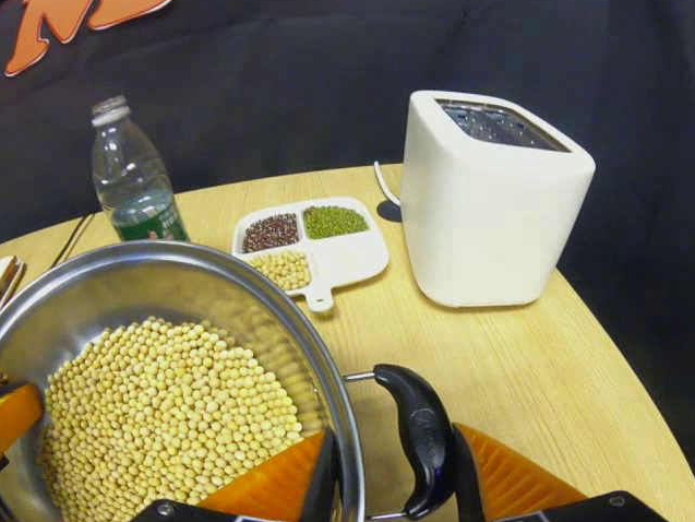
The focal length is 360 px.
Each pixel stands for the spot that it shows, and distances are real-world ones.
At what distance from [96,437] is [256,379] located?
0.410ft

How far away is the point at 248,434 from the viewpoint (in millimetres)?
174

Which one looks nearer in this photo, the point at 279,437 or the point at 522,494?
the point at 522,494

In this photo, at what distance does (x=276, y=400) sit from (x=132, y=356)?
0.370 ft

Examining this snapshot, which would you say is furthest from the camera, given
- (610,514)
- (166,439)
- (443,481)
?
(166,439)

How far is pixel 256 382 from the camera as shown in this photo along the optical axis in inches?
7.88

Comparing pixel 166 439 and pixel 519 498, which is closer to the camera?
pixel 519 498

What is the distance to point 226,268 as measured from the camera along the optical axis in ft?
0.638

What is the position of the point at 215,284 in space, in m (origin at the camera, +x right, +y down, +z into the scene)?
(-0.079, 0.014, 0.204)

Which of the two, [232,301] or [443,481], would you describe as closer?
[443,481]

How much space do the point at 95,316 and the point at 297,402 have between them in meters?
0.168

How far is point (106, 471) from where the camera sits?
0.472 ft

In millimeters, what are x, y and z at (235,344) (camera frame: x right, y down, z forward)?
(-74, 59, 220)

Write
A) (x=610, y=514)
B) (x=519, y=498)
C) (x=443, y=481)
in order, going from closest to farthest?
(x=610, y=514), (x=519, y=498), (x=443, y=481)

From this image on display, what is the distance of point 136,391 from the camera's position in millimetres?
190

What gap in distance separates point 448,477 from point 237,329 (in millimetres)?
157

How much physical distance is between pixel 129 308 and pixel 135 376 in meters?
0.056

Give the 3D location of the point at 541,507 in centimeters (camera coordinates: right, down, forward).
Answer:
(5.3, 7.5, 6.5)

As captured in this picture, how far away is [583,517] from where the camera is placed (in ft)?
0.165

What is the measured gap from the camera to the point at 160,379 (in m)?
0.197

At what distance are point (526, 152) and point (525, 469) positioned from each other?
0.236 meters

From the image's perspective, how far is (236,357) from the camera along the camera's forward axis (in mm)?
213

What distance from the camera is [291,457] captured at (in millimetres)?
113
